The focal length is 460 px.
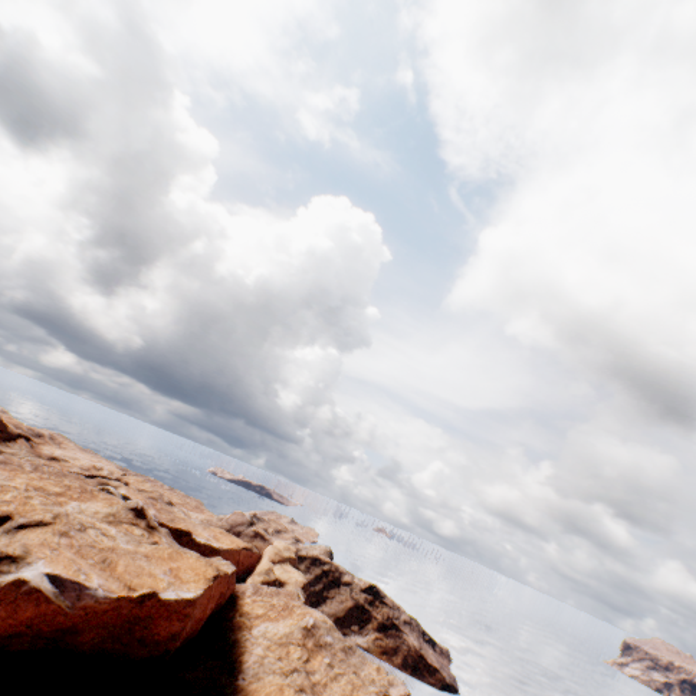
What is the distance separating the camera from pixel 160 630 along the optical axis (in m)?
39.1

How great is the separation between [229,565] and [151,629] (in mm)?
18752

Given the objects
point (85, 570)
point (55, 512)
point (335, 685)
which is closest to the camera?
point (85, 570)

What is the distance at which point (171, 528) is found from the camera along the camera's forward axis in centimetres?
6730

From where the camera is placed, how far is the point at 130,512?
57668 millimetres

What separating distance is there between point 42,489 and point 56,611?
2956cm

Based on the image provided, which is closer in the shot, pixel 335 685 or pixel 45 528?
pixel 45 528

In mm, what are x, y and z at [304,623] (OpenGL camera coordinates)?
(-5353, -33820, -54078)

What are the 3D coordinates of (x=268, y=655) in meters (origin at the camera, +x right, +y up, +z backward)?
(-8.87, -34.33, -49.10)

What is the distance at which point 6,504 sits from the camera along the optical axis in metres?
40.3

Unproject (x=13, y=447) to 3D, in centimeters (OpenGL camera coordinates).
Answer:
(-5205, -1599, -7125)

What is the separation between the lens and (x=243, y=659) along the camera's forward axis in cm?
4717

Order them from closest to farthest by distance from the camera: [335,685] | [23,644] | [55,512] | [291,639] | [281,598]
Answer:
[23,644] → [55,512] → [335,685] → [291,639] → [281,598]

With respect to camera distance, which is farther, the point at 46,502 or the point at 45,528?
the point at 46,502

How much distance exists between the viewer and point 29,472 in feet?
188

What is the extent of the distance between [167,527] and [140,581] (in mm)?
31187

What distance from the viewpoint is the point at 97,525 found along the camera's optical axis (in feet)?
159

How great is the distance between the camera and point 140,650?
3949 cm

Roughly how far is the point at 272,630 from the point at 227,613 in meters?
6.86

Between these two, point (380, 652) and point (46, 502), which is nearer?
point (46, 502)

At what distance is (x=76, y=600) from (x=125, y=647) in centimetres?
999

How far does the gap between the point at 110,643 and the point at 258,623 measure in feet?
74.8

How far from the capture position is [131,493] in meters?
68.2
